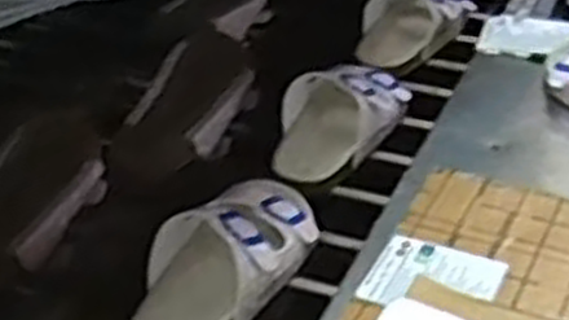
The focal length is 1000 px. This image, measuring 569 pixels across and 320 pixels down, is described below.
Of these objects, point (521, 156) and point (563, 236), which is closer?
point (563, 236)

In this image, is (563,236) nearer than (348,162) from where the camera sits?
Yes

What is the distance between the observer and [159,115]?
913mm

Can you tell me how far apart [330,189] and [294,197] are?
6.7 centimetres

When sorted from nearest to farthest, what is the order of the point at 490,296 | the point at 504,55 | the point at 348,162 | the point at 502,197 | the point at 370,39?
the point at 490,296 < the point at 502,197 < the point at 348,162 < the point at 504,55 < the point at 370,39

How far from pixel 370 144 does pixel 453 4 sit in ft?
0.959

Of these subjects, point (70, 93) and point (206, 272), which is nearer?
point (206, 272)

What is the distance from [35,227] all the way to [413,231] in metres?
0.293

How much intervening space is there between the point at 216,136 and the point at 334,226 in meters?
0.162

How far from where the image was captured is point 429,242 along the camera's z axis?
0.713m

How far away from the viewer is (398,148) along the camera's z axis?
90.7 cm

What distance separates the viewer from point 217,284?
72.8cm

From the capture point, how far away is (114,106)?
1.019m

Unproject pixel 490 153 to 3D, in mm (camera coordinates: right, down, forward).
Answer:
(173, -5, 833)

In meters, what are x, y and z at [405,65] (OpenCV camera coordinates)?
(0.125, -0.098, 1.030)

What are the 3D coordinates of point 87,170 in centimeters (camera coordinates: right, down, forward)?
(-16.4, 0.8, 84.2)

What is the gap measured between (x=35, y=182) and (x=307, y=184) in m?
0.222

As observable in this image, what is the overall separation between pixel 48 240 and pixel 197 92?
225mm

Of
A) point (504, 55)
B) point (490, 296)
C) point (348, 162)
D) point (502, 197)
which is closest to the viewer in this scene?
point (490, 296)

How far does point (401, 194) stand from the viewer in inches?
31.17

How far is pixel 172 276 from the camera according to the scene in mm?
726

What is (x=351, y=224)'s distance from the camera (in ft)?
2.681

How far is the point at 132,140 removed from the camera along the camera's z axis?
34.82 inches
